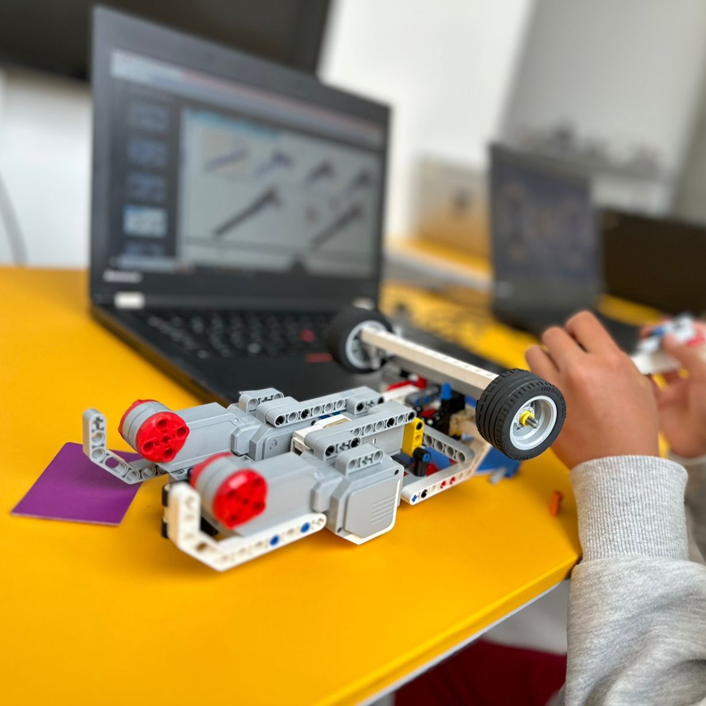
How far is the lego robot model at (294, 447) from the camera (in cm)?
38.5
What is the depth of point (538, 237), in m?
1.162
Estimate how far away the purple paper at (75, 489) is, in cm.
39.1
